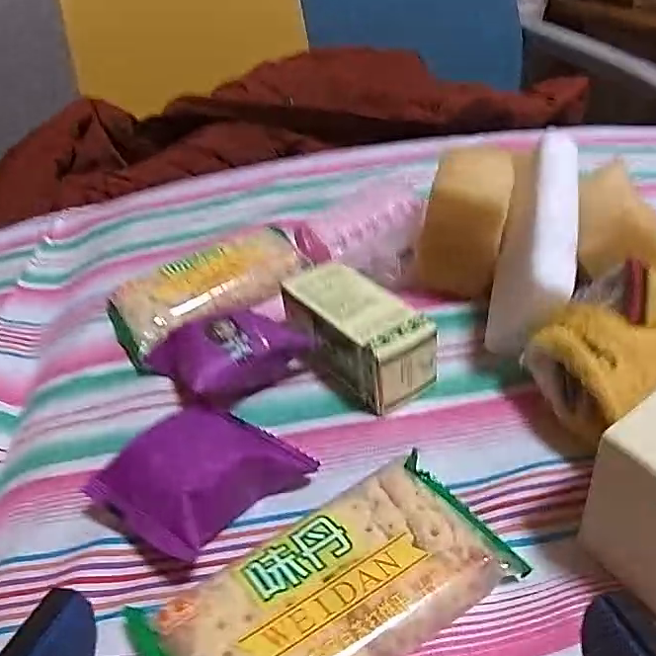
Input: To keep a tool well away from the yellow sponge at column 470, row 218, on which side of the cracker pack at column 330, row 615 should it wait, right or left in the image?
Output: left
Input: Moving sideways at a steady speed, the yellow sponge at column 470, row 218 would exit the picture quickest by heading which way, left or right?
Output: right
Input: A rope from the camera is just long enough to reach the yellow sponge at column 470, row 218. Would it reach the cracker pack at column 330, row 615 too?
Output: yes
